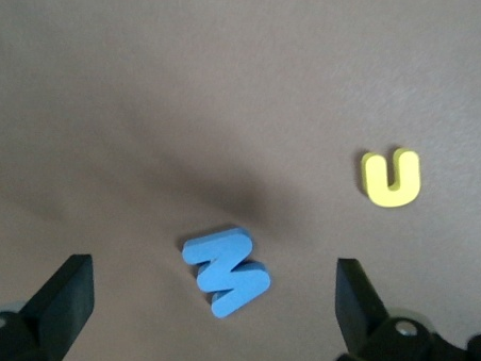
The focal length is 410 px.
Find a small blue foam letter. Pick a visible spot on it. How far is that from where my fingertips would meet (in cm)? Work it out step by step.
Where the fingertips would meet: pixel (215, 278), depth ≈ 16.4 cm
Small blue foam letter: pixel (226, 272), depth ≈ 18.6 cm
Ahead = object depth − fingertip depth = 18.6 − 16.4 = 2.2 cm
Right of the fingertips ≈ 0.3 cm
Down from the fingertips ≈ 0.5 cm
Straight-line distance = √(ahead² + right² + down²) = √(2.2² + 0.3² + 0.5²) = 2.3 cm
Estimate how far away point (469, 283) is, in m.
0.196
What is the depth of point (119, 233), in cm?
19.2
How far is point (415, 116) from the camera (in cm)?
18.4
